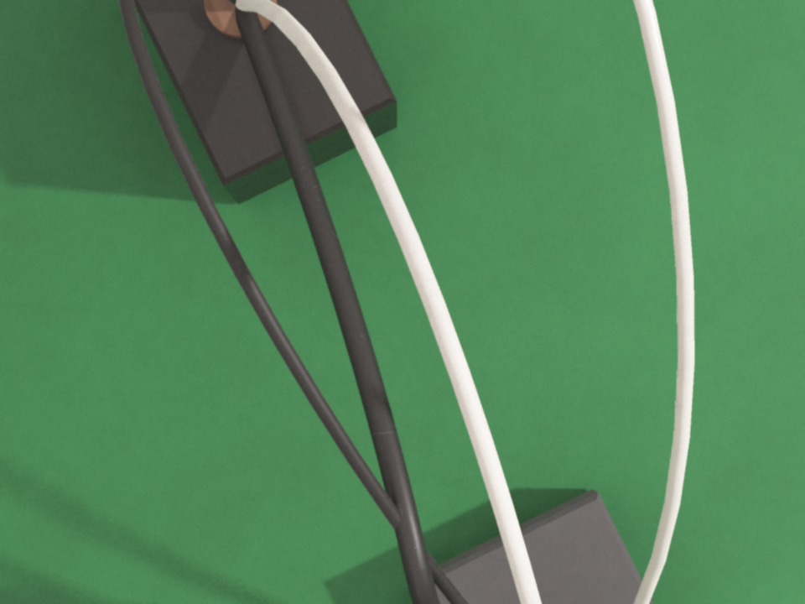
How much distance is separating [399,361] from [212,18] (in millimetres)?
164

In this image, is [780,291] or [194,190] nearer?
[194,190]

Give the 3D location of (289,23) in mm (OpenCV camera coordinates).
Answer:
(-37, -90, 592)

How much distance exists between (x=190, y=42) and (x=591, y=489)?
242 mm

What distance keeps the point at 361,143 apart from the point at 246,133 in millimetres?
160

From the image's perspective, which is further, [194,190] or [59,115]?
[59,115]

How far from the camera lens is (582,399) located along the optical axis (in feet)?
2.464

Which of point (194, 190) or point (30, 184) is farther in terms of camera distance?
point (30, 184)

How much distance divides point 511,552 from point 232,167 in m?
0.220

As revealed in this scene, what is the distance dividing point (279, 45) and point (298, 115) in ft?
0.090

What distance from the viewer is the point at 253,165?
26.95 inches

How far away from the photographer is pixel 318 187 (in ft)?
2.098

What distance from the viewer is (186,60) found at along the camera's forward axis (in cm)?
68.6

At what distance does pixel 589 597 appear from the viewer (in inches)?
28.29

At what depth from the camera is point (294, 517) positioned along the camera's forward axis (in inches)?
29.46

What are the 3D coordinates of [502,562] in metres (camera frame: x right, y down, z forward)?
(0.040, 0.103, 0.719)

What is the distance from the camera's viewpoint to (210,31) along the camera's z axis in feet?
2.253

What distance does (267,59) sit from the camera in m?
0.667

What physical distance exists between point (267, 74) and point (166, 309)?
133 millimetres

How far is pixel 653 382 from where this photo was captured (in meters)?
0.751

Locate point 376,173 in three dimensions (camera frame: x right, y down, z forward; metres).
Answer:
(-0.008, -0.037, 0.526)
